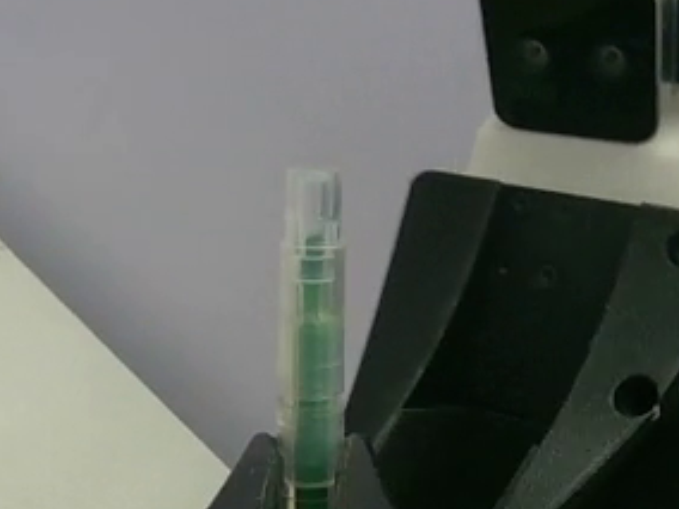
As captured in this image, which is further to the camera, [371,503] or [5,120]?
[5,120]

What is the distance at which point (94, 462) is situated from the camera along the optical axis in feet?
2.11

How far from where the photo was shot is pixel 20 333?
71.2cm

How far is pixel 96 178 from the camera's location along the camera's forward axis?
0.82 meters

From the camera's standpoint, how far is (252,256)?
784 mm

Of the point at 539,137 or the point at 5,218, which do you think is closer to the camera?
the point at 539,137

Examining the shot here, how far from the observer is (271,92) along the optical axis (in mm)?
770

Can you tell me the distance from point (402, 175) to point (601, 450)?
0.58m

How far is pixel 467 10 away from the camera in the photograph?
718 millimetres

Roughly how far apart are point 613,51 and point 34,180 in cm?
71.9

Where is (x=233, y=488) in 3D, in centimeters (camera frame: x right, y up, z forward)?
(-1.4, -3.1, 12.0)

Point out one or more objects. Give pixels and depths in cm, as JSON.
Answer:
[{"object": "upright green pen", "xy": [312, 397], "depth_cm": 13.8}]

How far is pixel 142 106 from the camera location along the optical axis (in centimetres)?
80.6

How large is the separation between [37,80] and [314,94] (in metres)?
0.26

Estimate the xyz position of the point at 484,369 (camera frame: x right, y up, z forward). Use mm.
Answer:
(31, -25, 201)

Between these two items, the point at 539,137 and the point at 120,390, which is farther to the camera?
the point at 120,390

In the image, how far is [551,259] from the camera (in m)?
0.20
